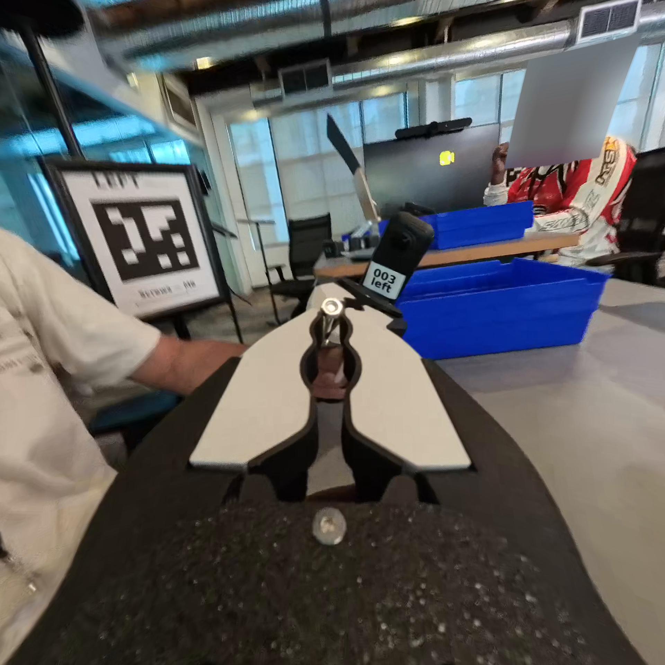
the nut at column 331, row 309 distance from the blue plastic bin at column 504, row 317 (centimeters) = 35.7
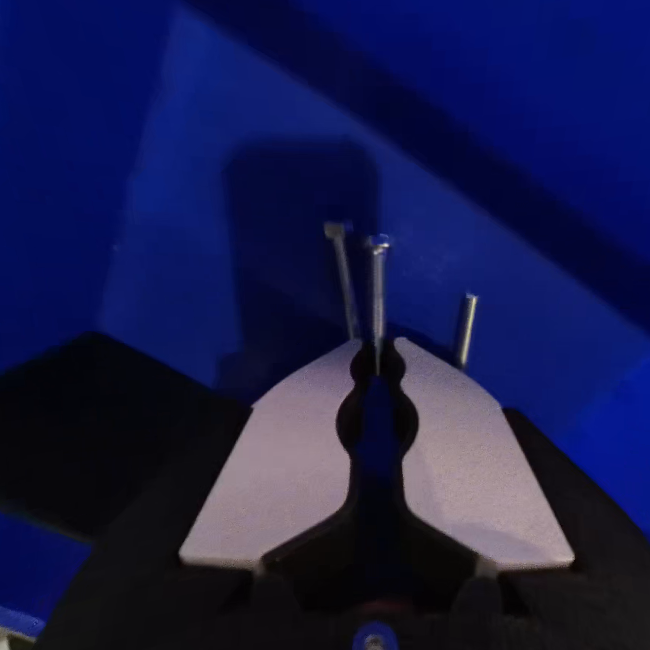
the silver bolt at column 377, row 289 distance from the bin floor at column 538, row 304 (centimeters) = 5.7
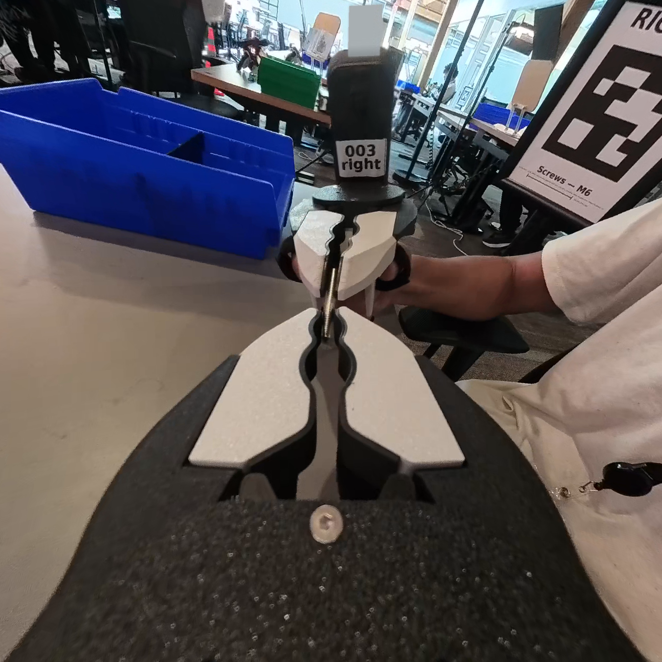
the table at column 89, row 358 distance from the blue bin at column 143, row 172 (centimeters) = 19.3
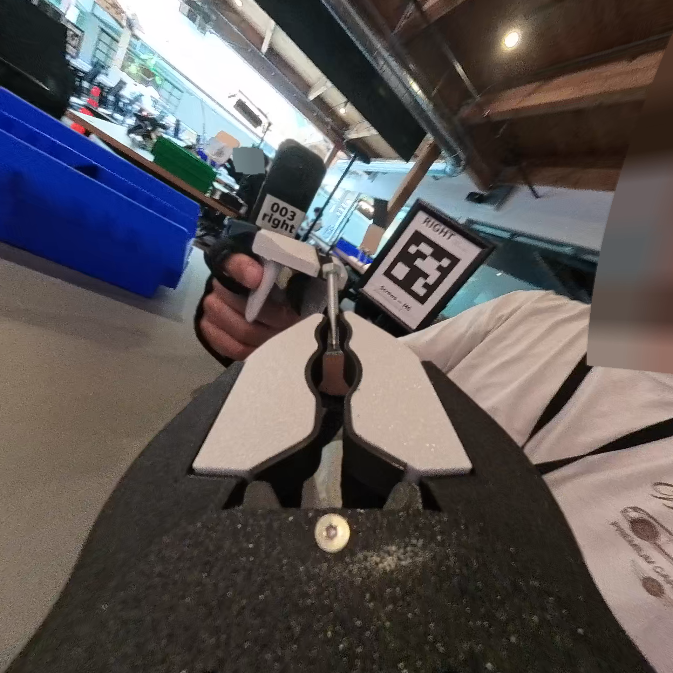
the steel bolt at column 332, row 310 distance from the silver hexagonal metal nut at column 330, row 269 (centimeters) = 2.7
